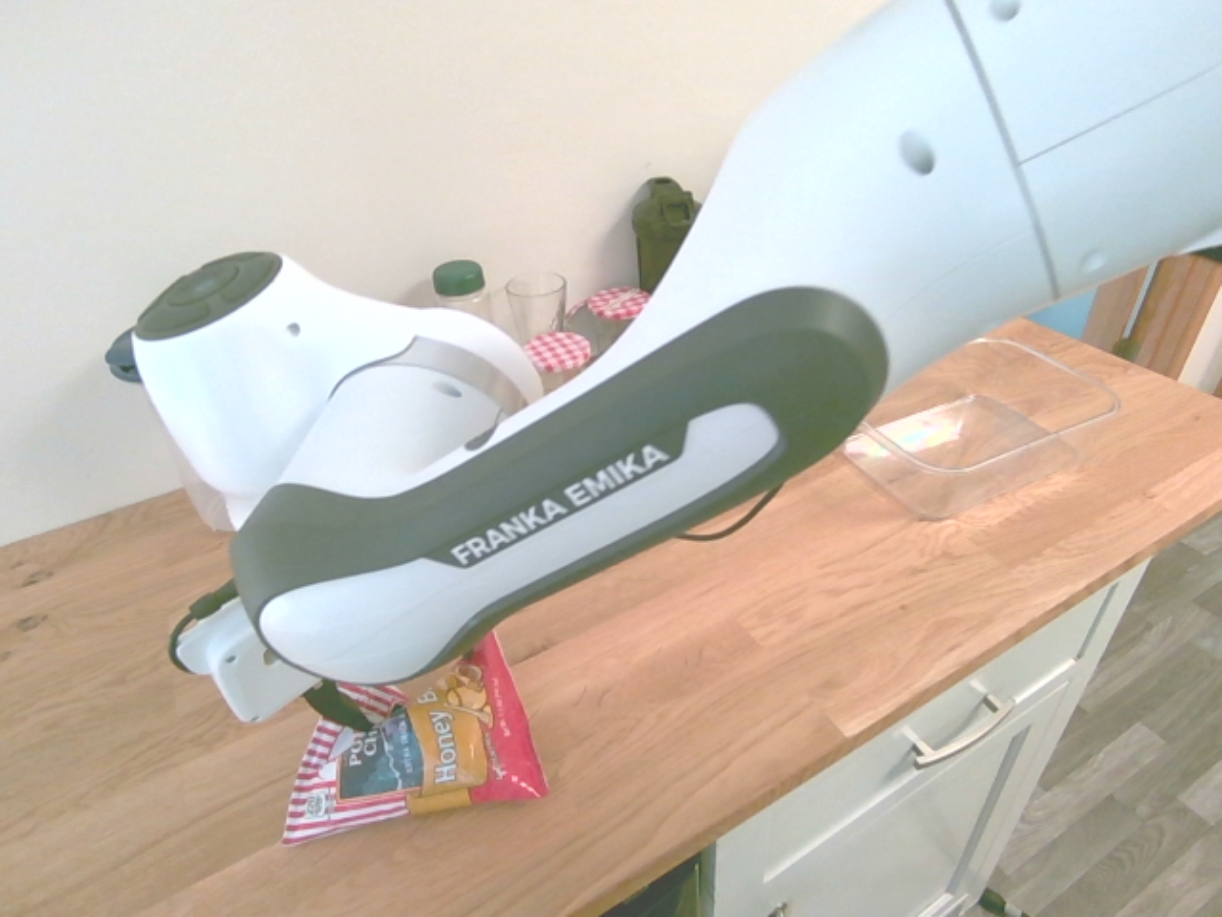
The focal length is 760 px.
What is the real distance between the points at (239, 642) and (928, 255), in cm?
39.3
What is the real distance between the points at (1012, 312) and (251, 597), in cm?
27.9
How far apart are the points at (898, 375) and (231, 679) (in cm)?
38.9
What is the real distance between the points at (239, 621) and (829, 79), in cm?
39.2
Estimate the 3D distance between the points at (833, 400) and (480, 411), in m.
0.165
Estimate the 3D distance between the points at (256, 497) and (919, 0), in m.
0.334
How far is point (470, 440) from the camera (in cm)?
31.8
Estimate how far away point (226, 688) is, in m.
0.428
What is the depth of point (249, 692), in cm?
44.0
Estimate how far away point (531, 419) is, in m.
0.244
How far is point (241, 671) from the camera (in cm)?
42.9
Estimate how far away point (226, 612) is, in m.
0.420
